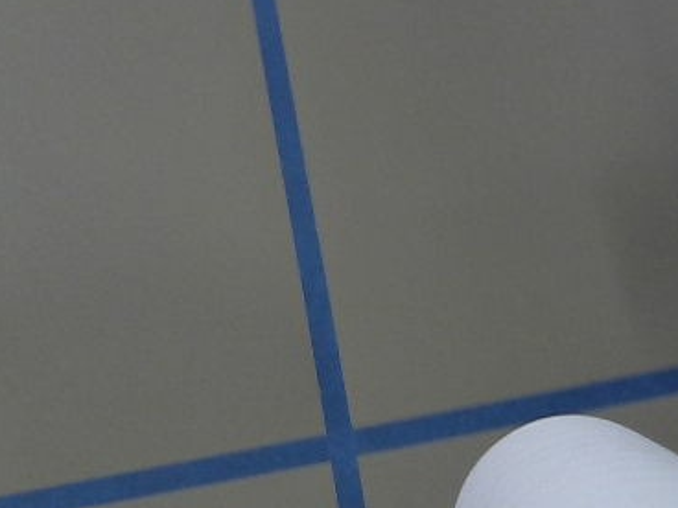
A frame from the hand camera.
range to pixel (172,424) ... 33.5 cm
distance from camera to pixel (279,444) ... 32.9 cm
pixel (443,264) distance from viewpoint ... 33.4 cm
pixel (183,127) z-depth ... 35.5 cm
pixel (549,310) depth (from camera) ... 32.6 cm
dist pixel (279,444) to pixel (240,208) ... 9.3 cm
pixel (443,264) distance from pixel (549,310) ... 4.5 cm
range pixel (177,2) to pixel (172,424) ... 17.4 cm
